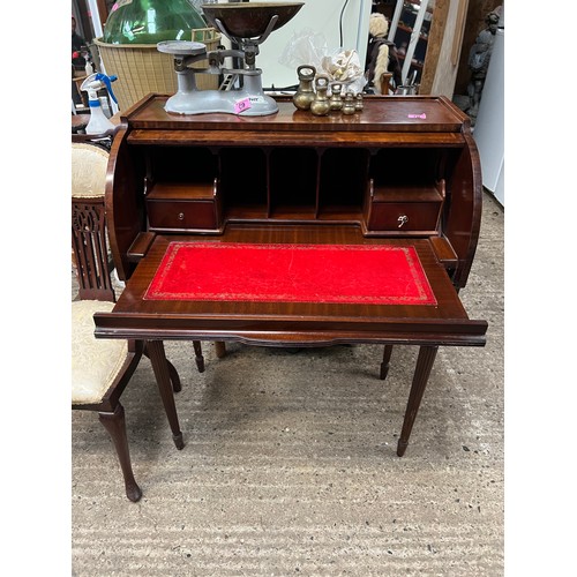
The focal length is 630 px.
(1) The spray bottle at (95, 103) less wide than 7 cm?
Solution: Nope
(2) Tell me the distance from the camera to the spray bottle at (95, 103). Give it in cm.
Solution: 214 cm
